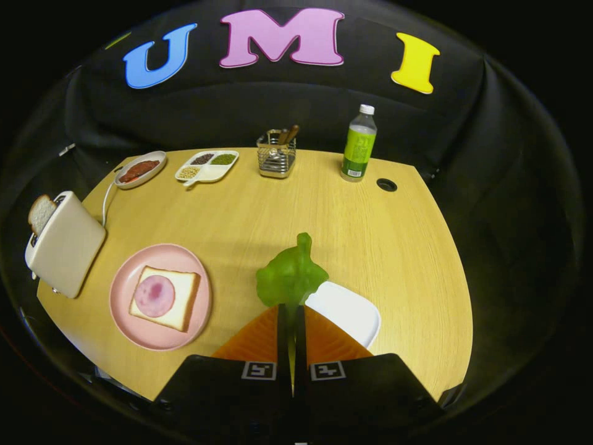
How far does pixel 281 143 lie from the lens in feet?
1.281

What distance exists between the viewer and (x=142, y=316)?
0.666ft

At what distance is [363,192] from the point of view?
447 millimetres

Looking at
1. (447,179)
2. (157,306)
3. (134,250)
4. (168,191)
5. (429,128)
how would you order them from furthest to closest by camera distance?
(447,179) → (429,128) → (168,191) → (134,250) → (157,306)

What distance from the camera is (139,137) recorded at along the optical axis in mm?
574

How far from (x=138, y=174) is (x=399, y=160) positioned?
911 millimetres

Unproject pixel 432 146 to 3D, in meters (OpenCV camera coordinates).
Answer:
(0.511, -0.336, 0.586)

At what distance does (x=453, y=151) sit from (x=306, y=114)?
1.931ft

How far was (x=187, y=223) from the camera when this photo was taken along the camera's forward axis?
37.9 cm

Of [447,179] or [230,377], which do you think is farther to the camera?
[447,179]

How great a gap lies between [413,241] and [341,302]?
21.1cm

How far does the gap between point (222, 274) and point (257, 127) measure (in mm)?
524

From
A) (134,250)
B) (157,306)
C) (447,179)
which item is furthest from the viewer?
(447,179)

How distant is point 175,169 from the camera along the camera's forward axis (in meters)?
0.514

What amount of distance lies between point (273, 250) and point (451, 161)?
78.0 centimetres

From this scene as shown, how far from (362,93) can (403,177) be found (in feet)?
1.036

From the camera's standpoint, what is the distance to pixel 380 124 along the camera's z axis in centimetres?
55.2

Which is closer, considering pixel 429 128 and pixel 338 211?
pixel 338 211

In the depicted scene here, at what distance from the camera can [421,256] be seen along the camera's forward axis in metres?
0.332

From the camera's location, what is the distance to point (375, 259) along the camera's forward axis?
329mm

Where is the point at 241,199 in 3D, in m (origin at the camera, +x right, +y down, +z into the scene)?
(-0.119, -0.057, 0.425)

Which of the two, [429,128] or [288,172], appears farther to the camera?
[429,128]

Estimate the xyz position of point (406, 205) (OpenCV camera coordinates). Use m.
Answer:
(0.255, -0.048, 0.423)
